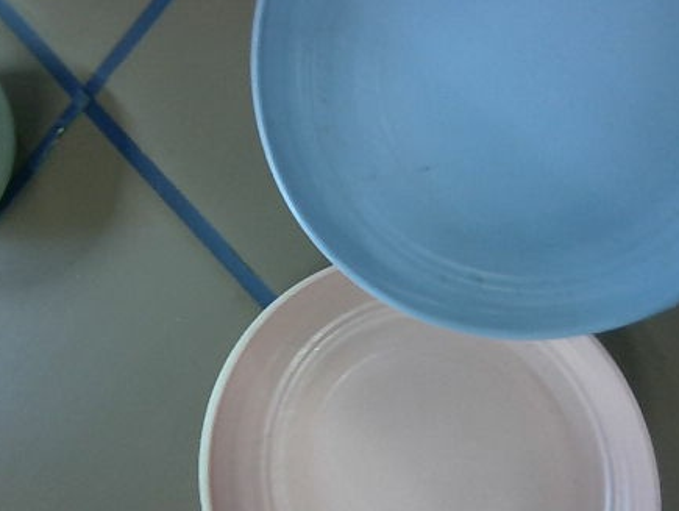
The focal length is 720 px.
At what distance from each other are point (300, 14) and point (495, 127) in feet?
0.262

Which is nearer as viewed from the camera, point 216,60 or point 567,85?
point 567,85

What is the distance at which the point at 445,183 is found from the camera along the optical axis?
10.04 inches

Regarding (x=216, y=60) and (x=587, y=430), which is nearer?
(x=587, y=430)

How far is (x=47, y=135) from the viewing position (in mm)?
425

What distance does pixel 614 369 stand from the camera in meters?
0.285

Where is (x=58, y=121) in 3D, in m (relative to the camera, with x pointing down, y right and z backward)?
(-0.075, -0.157, -0.424)

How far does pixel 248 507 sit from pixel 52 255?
0.596 feet

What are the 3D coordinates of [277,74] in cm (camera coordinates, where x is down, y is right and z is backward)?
(-6.4, -2.2, -26.3)

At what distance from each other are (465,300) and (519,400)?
0.300 ft

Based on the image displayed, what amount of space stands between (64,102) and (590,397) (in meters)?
0.324

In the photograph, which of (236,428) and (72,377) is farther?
(72,377)

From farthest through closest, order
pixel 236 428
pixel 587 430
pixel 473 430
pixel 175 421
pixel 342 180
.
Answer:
pixel 175 421 > pixel 236 428 > pixel 473 430 > pixel 587 430 > pixel 342 180

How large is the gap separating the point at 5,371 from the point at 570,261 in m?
0.327

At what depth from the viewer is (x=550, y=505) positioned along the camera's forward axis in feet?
1.002

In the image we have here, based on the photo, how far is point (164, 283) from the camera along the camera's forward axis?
390mm

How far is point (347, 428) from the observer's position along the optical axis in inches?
13.41

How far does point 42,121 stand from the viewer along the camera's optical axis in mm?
428

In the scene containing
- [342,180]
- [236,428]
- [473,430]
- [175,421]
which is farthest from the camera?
[175,421]

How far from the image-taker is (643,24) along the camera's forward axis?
242mm

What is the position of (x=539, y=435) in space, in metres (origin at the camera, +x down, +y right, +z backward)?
(0.079, 0.088, -0.311)

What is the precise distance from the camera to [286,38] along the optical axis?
0.263 meters

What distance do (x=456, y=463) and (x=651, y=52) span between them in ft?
0.621
